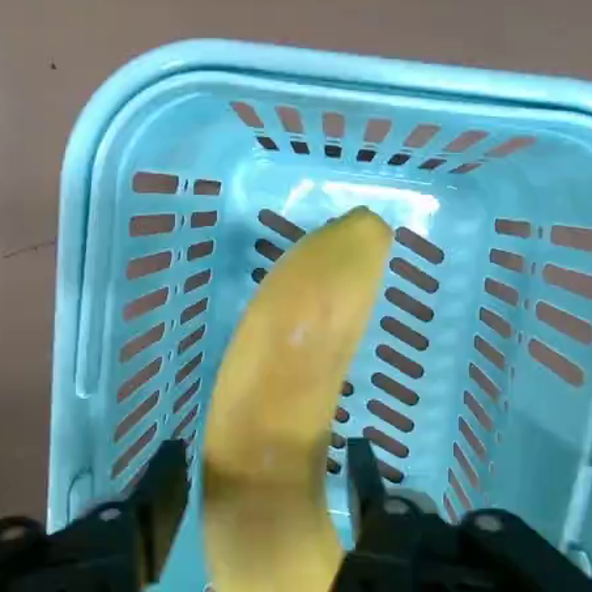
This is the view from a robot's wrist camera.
Fingers up or down in cam image for the basket seen at <93, 213>: up
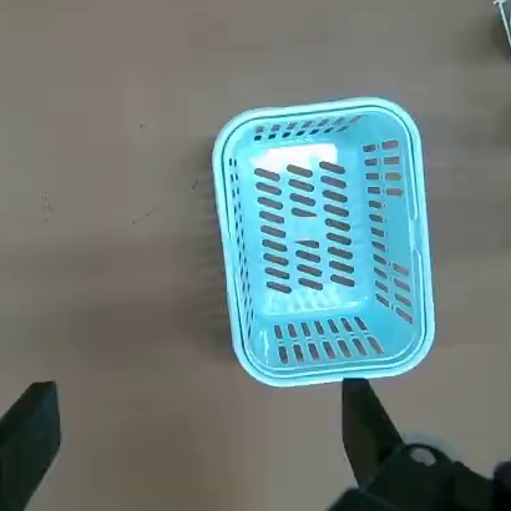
Fingers up or down in cam image for the basket seen at <323, 112>: up
